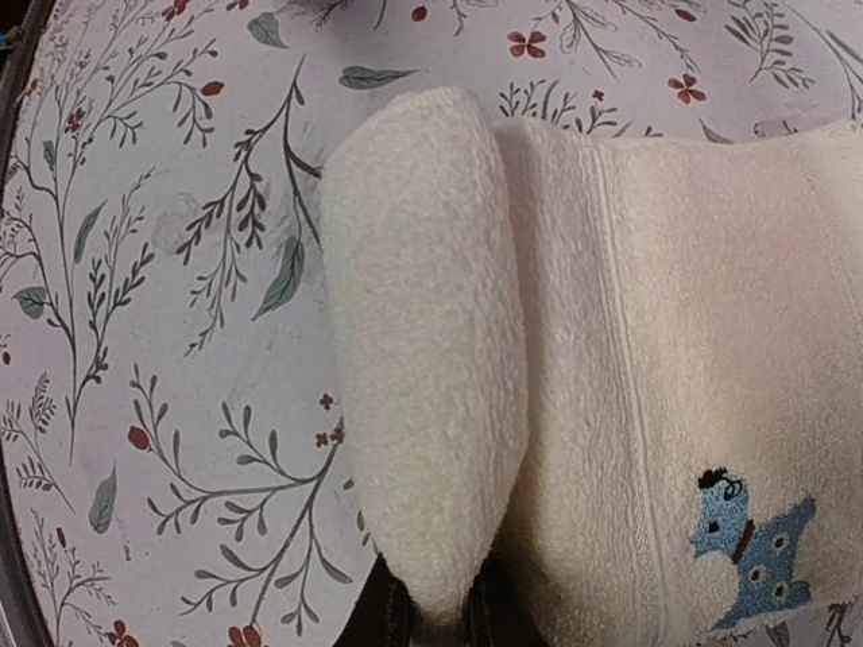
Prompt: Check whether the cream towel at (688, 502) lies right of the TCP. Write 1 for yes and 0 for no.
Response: 1

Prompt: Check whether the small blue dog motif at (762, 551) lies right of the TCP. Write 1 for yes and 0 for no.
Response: 1

